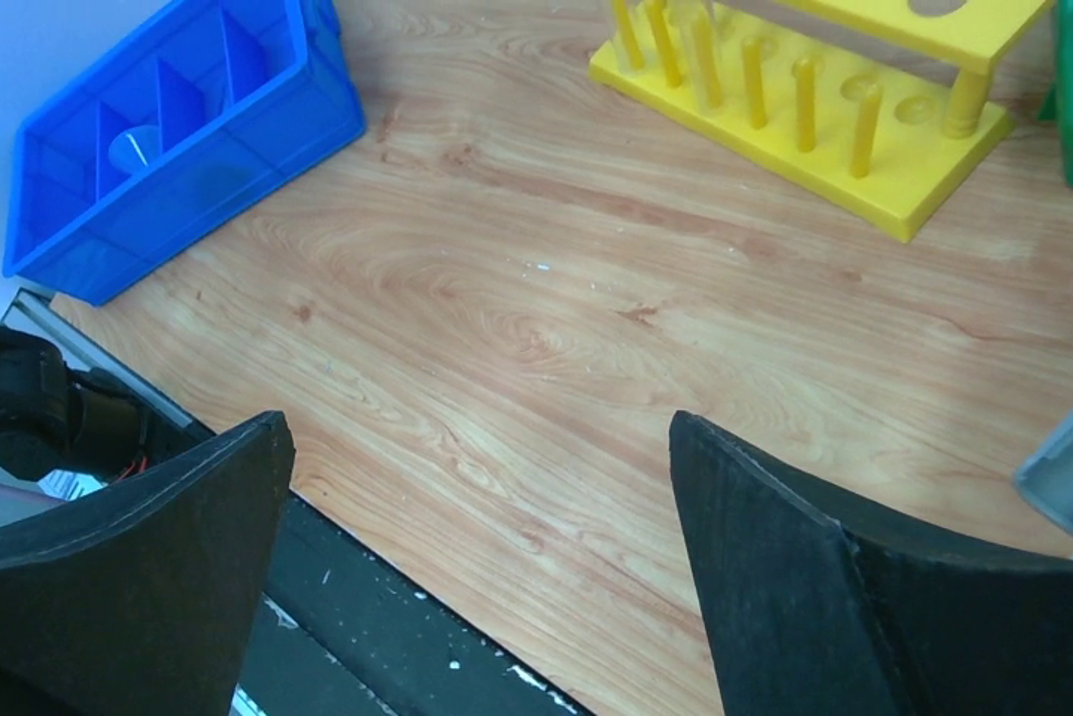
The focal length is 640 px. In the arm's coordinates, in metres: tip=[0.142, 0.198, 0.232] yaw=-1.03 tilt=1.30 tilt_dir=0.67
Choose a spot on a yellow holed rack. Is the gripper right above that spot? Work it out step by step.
Yellow holed rack: at (860, 130)
Spot straight below the gripper: (654, 534)
Gap right in the picture: about 0.128 m
Gap up in the picture: about 0.172 m
Picture right, in the arm's axes = (cos(yaw), sin(yaw)) = (cos(-1.03), sin(-1.03)) = (0.515, -0.857)
Picture up, in the arm's axes = (-sin(yaw), cos(yaw)) = (0.857, 0.515)
Move = gap right * picture right + gap up * picture up = 0.128 * (0.515, -0.857) + 0.172 * (0.857, 0.515) = (0.213, -0.021) m
New position = tip + move = (0.142, 0.198) + (0.213, -0.021) = (0.355, 0.177) m
Distance to move = sqrt(0.213^2 + (-0.021)^2) = 0.214 m
Lined up (within 0.02 m)? 0.214 >= 0.02, so no
